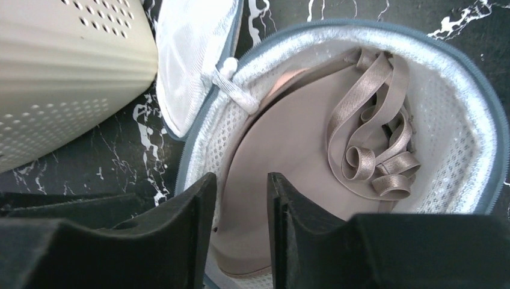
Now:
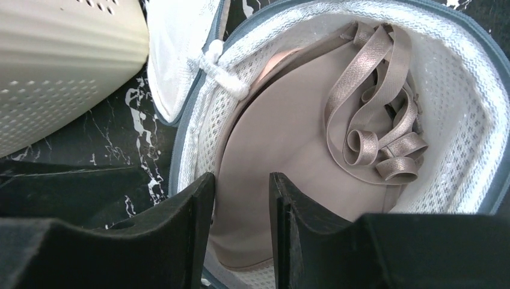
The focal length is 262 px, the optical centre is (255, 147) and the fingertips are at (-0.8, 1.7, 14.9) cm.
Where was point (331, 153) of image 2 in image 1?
[331, 167]
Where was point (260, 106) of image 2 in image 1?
[268, 121]
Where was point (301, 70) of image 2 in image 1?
[307, 88]
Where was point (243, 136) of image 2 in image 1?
[250, 149]
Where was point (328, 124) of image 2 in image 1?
[330, 141]
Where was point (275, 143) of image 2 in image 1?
[279, 156]
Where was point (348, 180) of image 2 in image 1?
[345, 194]
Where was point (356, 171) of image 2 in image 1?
[354, 185]
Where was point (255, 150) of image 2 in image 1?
[260, 163]
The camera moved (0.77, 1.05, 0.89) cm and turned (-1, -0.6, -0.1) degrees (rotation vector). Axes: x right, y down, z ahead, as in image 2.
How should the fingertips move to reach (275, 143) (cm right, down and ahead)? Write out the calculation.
Same point in image 1: (279, 156)
Lens distortion: small
With the camera's turn undone = (279, 156) rotated by (1, 0.6, 0.1) degrees = (282, 151)
Shift in y = 151 - 143 = 8 px, too small to triangulate
Estimated depth ≈ 15.5 cm
Right of the camera = (x - centre x) · depth / focal length = (275 - 255) · 15.5 / 262 = 1.2 cm
Down from the camera = (y - centre y) · depth / focal length = (143 - 147) · 15.5 / 262 = -0.2 cm
From the fingertips = (right, down, depth) - fingertips = (1.2, -0.2, 15.5) - (-0.8, 1.7, 14.9) = (2.0, -1.9, 0.6) cm
Would closing now pinch that exact spot? no
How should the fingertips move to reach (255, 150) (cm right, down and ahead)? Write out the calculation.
Same point in image 1: (260, 163)
Lens distortion: small
With the camera's turn undone = (260, 163) rotated by (1, 0.6, 0.1) degrees = (263, 158)
Shift in x = 263 - 255 = 8 px, too small to triangulate
Estimated depth ≈ 15.3 cm
Right of the camera = (x - centre x) · depth / focal length = (255 - 255) · 15.3 / 262 = 0.0 cm
Down from the camera = (y - centre y) · depth / focal length = (150 - 147) · 15.3 / 262 = 0.2 cm
From the fingertips = (right, down, depth) - fingertips = (0.0, 0.2, 15.3) - (-0.8, 1.7, 14.9) = (0.8, -1.5, 0.4) cm
Would closing now pinch that exact spot? maybe
